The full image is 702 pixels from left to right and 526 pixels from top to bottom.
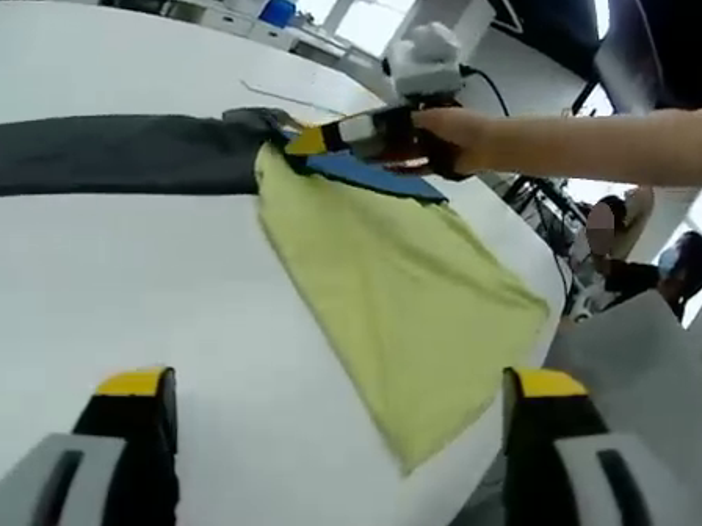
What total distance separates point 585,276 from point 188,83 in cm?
211.3

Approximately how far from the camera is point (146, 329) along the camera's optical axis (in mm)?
137

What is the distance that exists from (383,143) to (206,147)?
171 mm

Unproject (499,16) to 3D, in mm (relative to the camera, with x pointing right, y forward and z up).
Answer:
(2432, 3755, 3819)

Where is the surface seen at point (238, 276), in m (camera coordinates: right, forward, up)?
(-0.069, 0.197, -0.009)

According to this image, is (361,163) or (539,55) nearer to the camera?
(361,163)

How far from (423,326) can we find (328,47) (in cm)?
325.3

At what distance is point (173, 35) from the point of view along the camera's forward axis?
1.812 feet

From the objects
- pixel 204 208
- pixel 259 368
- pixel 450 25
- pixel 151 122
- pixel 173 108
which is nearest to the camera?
pixel 259 368

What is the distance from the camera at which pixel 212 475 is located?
0.108m

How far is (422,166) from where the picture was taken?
13.33 inches

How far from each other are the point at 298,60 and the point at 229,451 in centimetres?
119.6

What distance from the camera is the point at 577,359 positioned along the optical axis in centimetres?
34.6

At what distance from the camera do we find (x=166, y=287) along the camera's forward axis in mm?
161

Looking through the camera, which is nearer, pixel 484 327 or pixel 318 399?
pixel 318 399

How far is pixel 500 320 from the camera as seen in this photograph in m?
0.340

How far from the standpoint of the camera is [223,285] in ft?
0.608
